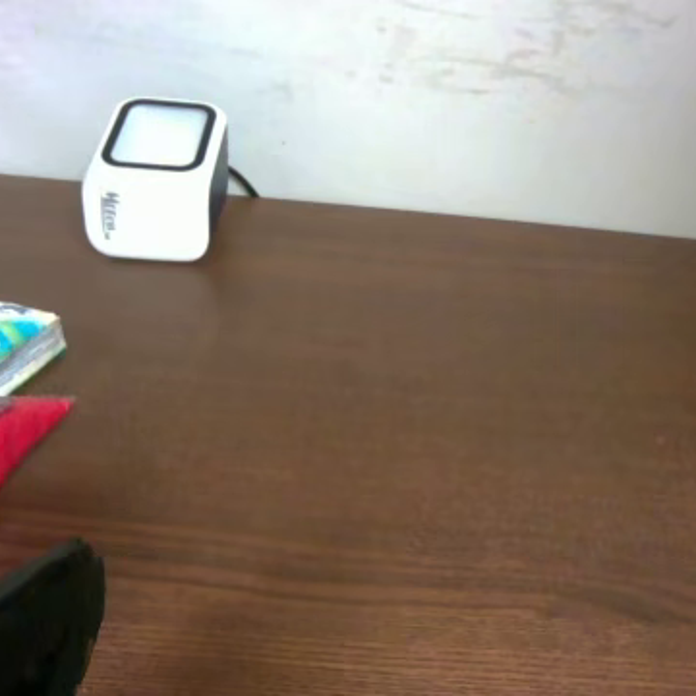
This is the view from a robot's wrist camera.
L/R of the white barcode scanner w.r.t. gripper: Left.
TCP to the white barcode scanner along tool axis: 0.395 meters.
